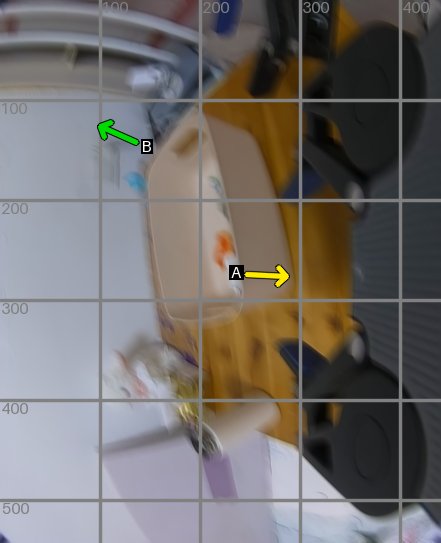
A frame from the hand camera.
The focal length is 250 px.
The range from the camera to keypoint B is 69.5 cm.
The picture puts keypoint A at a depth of 33.8 cm.
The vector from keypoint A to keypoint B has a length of 79.6 cm.
